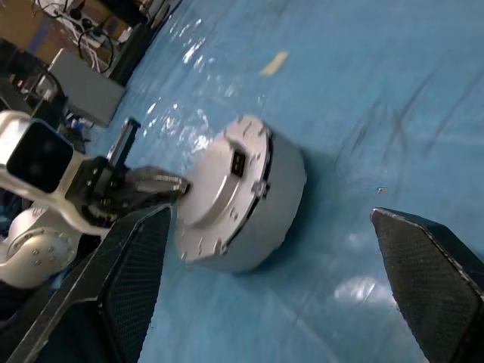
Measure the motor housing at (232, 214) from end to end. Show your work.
Physical size ≈ 8.3 cm
Endpoints: (208, 268), (271, 129)
Size in the image = √((271 - 208)² + (268 - 129)²) = 153 px
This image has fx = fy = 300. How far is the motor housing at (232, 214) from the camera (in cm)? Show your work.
Distance = focal length · physical size / size in the image = 300 · 8.3 / 153 = 16.3 cm
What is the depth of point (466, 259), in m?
0.066
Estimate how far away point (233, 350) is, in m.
0.168
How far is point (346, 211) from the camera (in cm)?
15.2
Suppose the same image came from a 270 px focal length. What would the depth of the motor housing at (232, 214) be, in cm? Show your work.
Distance = focal length · physical size / size in the image = 270 · 8.3 / 153 = 14.6 cm
